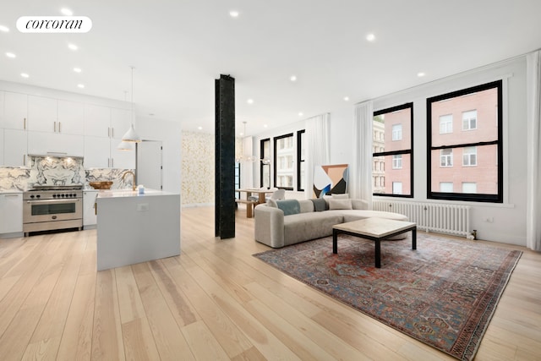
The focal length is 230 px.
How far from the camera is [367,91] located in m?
5.29

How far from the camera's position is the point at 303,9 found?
8.80ft

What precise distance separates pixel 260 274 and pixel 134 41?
145 inches

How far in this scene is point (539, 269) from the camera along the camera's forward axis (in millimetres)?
2850

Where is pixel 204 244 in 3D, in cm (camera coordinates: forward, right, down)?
(398, -116, 113)

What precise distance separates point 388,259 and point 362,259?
0.36m

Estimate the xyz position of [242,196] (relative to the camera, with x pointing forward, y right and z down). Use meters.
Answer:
(10.12, -1.26, 0.72)

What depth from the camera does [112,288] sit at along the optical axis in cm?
239

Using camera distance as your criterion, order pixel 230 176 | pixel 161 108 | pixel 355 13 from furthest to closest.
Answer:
1. pixel 161 108
2. pixel 230 176
3. pixel 355 13

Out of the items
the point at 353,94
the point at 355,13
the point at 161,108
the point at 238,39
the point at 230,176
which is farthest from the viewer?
the point at 161,108

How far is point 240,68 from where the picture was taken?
4.10 m

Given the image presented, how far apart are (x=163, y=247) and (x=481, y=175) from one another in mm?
5880

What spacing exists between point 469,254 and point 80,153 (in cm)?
778

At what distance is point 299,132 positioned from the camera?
8141 mm

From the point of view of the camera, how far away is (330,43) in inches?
132

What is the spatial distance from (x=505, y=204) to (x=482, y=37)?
282 cm

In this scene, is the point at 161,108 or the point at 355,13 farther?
the point at 161,108

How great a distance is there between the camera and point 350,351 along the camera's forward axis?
4.97 ft

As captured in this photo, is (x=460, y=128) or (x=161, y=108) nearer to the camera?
(x=460, y=128)

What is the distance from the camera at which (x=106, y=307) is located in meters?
2.03

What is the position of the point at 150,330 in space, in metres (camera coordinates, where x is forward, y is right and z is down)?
(1.71, -0.90, 1.14)

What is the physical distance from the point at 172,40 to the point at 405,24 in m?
3.17
